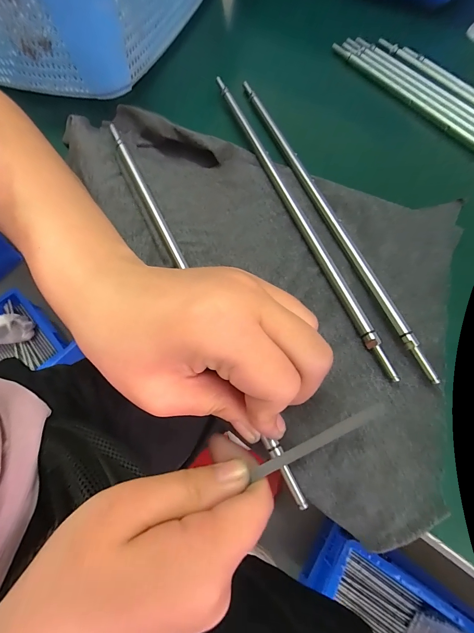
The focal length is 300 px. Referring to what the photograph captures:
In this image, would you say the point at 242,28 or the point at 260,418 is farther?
the point at 242,28

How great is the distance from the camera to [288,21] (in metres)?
0.39

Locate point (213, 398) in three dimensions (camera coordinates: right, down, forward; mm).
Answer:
(-11, 37, 135)

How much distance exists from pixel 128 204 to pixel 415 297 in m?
0.19

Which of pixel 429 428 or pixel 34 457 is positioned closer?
pixel 429 428

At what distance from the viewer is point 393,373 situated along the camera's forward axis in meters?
0.15

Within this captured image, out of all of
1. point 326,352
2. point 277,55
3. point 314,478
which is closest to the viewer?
point 326,352

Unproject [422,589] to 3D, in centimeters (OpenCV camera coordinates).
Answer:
(32.1, 47.2, 52.0)

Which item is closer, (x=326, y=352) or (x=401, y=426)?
(x=326, y=352)

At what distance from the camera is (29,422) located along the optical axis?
26.5 cm

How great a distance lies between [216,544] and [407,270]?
17.2 centimetres

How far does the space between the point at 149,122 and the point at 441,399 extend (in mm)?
263

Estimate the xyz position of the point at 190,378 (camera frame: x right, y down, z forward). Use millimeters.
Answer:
(-20, 27, 131)

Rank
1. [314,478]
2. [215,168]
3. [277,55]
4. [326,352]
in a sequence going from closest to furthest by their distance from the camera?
[326,352] < [314,478] < [215,168] < [277,55]

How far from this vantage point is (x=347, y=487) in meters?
0.14

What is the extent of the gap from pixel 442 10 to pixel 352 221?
33.3 centimetres

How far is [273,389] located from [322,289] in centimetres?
8.7

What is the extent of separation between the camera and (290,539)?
0.64m

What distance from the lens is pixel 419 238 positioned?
186 millimetres

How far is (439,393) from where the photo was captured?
15.0 cm

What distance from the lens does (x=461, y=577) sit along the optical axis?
23.51 inches

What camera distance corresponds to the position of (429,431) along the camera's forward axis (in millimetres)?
143

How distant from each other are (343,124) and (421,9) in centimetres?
14.0
